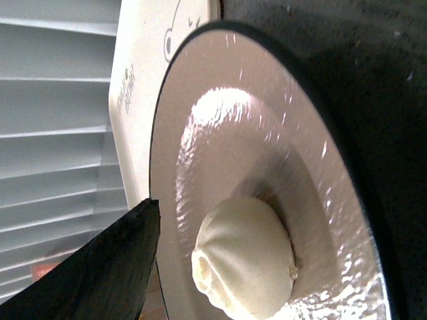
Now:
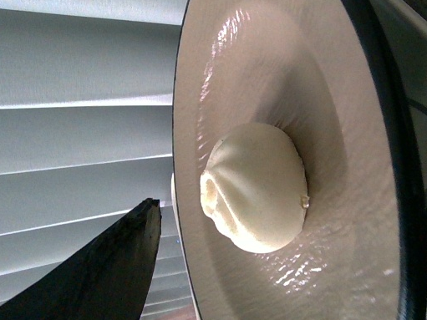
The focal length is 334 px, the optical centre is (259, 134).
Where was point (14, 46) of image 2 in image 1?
out of view
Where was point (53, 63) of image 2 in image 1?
out of view
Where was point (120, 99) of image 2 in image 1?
[68, 23]
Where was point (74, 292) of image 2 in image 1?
on the gripper
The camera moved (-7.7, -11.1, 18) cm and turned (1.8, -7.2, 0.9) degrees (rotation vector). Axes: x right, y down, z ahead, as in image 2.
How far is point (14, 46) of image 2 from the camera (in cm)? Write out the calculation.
In image 1: out of view, so can't triangulate
Depth: about 30.1 cm
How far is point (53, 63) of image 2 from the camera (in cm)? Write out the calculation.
In image 1: out of view, so can't triangulate
Depth: about 31.7 cm
